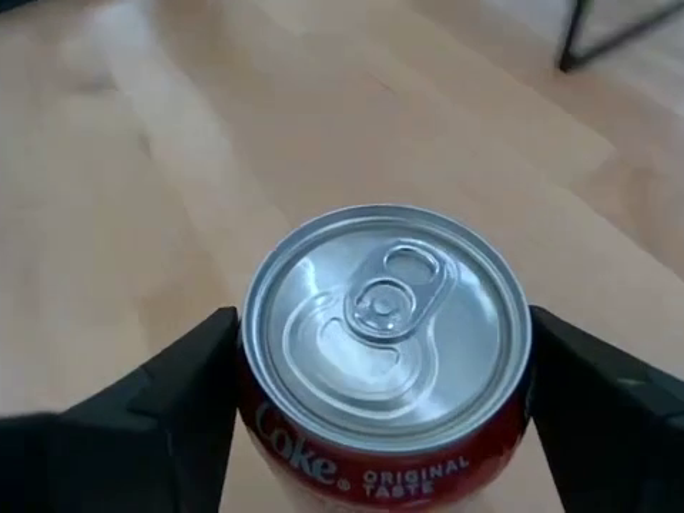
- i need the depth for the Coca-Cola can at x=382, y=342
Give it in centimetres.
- 8.6 centimeters
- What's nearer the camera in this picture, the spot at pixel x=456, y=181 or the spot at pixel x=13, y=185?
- the spot at pixel x=456, y=181
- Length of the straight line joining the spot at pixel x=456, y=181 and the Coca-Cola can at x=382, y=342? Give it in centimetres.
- 20.7 centimeters
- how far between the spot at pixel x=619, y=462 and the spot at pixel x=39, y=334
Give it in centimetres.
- 27.7 centimeters
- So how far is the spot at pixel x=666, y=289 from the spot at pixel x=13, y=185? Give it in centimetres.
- 40.9 centimeters
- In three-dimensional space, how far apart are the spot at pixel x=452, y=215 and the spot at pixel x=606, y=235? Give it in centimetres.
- 7.9 centimeters
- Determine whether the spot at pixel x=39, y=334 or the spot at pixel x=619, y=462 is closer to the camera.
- the spot at pixel x=619, y=462
